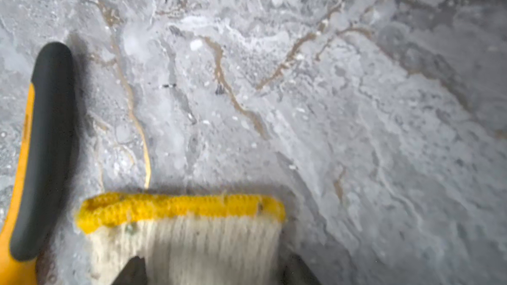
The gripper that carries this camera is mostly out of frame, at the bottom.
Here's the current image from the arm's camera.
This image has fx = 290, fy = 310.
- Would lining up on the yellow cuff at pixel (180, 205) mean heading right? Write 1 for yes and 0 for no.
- 0
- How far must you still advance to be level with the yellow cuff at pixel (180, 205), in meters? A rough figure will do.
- 0.01m
